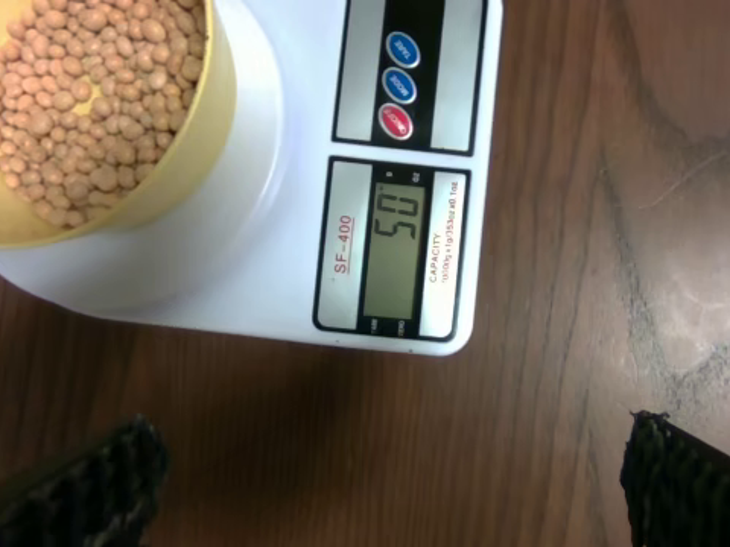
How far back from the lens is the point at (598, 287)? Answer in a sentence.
The point at (598, 287) sits about 19.6 cm away.

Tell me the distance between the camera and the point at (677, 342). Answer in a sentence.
The camera is 19.0 cm from the point at (677, 342).

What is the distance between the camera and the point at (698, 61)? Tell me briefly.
19.5 cm, roughly.

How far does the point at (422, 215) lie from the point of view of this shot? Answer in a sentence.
It's 19.6 cm away.

